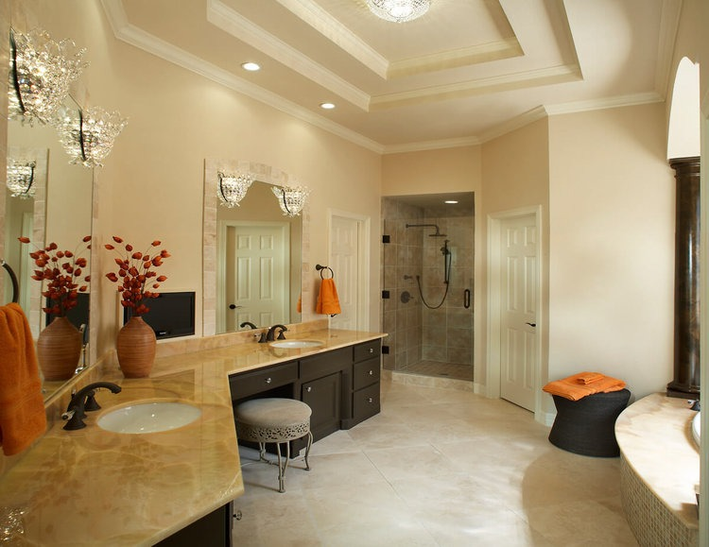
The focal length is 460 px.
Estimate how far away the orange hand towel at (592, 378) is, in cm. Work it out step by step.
Edge pixels: (577, 382), (603, 374)
Actual span ≈ 21.4 cm
Span in pixels = √((603 − 577)² + (382 − 374)²) = 27 px
Depth = focal length × actual span ÷ span in pixels = 460 × 21.4 ÷ 27 = 364.6 cm
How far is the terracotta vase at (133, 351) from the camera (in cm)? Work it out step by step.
Edge pixels: (136, 316), (136, 378)
Actual span ≈ 31.9 cm
Span in pixels = 378 − 316 = 62 px
Depth = focal length × actual span ÷ span in pixels = 460 × 31.9 ÷ 62 = 236.7 cm
